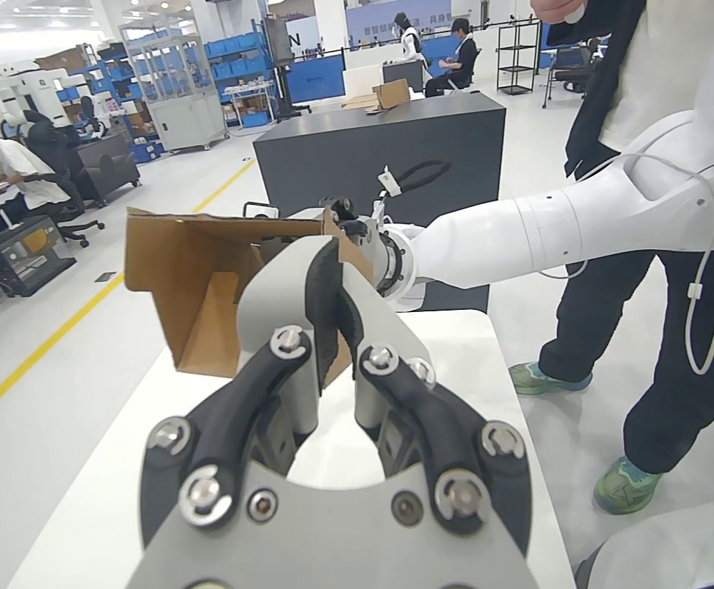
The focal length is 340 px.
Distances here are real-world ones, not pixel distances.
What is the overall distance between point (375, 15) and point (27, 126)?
5348 mm

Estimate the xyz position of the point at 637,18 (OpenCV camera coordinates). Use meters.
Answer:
(0.413, -0.400, 0.454)

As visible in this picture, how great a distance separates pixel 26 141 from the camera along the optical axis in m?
2.591

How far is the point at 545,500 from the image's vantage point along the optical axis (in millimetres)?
372

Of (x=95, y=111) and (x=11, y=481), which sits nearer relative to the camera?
(x=11, y=481)

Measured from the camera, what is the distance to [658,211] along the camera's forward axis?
1.023 ft

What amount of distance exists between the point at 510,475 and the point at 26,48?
7861mm

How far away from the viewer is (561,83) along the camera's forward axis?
5161mm

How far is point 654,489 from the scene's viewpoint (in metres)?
0.954

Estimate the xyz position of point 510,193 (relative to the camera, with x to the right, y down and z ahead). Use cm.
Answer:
(113.9, -74.4, 253.0)

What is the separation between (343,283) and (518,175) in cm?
316.6

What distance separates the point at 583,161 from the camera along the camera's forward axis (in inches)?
24.75

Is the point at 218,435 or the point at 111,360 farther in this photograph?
the point at 111,360

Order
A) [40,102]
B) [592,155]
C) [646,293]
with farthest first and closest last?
[40,102] > [646,293] > [592,155]

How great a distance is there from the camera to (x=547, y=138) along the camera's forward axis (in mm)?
3422

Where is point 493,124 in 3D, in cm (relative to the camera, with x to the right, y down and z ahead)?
(37.3, -46.1, 90.9)

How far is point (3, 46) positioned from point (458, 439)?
25.642 ft

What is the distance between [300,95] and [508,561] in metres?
6.834

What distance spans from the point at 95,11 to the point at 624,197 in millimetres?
7796

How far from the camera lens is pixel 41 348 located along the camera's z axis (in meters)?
1.699

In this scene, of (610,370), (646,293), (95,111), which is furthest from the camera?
(95,111)

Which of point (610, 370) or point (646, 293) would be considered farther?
point (646, 293)

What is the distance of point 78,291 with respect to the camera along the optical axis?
6.993 feet
